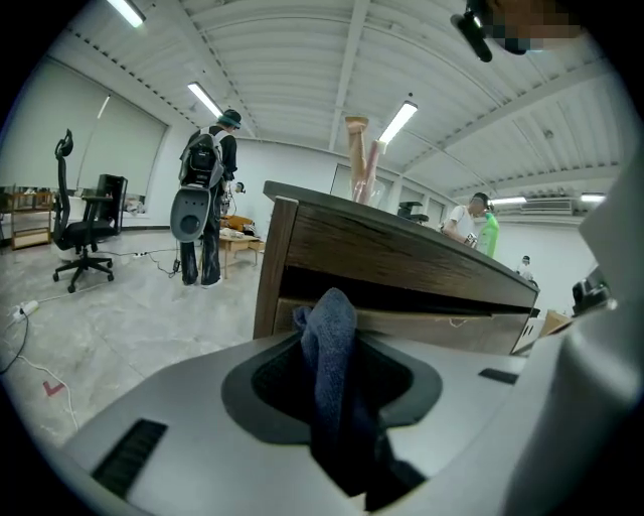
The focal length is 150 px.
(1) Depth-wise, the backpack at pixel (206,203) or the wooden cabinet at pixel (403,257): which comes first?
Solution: the wooden cabinet
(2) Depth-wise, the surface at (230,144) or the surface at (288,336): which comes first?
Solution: the surface at (288,336)
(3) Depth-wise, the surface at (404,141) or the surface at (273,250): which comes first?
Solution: the surface at (273,250)
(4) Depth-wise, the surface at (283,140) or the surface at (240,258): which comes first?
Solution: the surface at (240,258)
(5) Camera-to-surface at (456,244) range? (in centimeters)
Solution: approx. 14.3 centimetres
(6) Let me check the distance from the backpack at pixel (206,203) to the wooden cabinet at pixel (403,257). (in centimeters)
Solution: approx. 143.2 centimetres
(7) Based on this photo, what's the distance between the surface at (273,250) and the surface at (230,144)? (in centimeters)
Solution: approx. 158.1 centimetres
